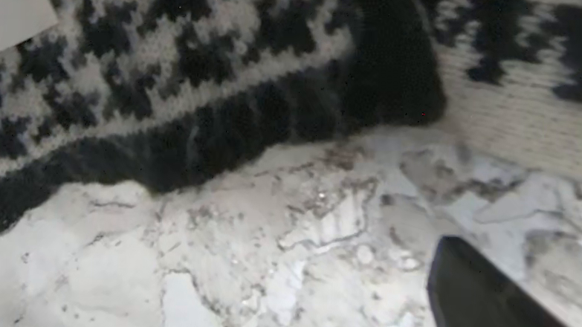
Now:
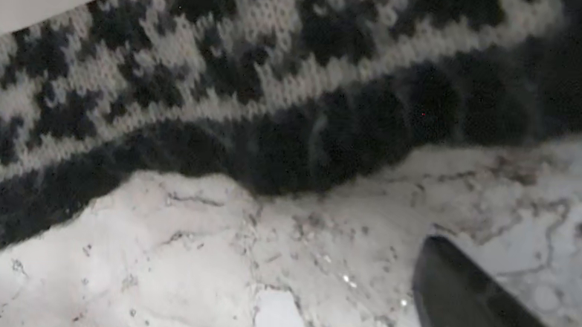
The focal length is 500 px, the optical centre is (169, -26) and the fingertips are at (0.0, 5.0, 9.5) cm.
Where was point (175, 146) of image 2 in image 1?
[92, 159]
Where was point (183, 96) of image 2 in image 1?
[96, 117]
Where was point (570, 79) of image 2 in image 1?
[358, 88]
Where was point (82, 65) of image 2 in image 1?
[13, 96]
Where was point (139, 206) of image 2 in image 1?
[68, 215]
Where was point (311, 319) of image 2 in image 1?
[205, 293]
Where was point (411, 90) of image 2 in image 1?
[258, 102]
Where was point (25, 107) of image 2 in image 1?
out of view
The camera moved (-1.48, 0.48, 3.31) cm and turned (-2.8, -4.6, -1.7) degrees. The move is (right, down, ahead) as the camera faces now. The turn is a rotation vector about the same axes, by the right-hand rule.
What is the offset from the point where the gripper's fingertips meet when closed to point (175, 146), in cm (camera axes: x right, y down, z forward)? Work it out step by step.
In image 1: (92, 159)
Lens distortion: small
Without the rotation = (92, 159) rotated by (2.8, 4.6, 1.7) degrees = (129, 128)
Shift in x = 129 - 175 = -46 px
Pixels from centre = 129 - 169 = -40 px
Depth = (focal length × move right - pixels from centre × move ahead) / shift = (500 × (-1.48) - (-40) × 3.31) / (-46) = (-740 - (-132.4)) / (-46) = -607.6 / (-46) = 13.2 cm
Right of the camera ≈ 0.1 cm
Down from the camera ≈ 4.2 cm
Offset = (right, down, depth) - fingertips = (0.1, 4.2, 13.2) - (0.0, 5.0, 9.5) = (0.1, -0.8, 3.7) cm
Between the fingers? no
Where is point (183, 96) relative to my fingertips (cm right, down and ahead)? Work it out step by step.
In image 1: (96, 117)
Lens distortion: small
Without the rotation = (96, 117) rotated by (2.8, 4.6, 1.7) degrees = (134, 88)
Shift in x = 134 - 183 = -49 px
Pixels from centre = 134 - 169 = -35 px
Depth = (focal length × move right - pixels from centre × move ahead) / shift = (500 × (-1.48) - (-35) × 3.31) / (-49) = (-740 - (-115.85)) / (-49) = -624.15 / (-49) = 12.7 cm
Right of the camera ≈ 0.3 cm
Down from the camera ≈ 2.9 cm
Offset = (right, down, depth) - fingertips = (0.3, 2.9, 12.7) - (0.0, 5.0, 9.5) = (0.3, -2.1, 3.2) cm
Between the fingers? no
